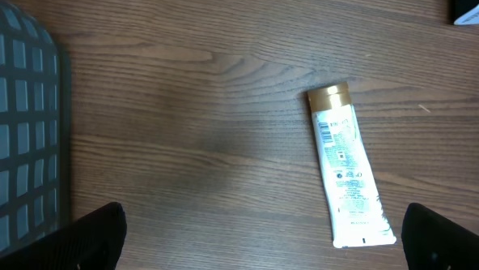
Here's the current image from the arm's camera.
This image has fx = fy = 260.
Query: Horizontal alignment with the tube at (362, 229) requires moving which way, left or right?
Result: Right
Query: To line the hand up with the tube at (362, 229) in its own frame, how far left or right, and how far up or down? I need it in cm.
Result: Right by 12 cm / down by 18 cm
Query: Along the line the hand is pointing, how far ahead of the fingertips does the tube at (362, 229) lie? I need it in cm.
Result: 16 cm
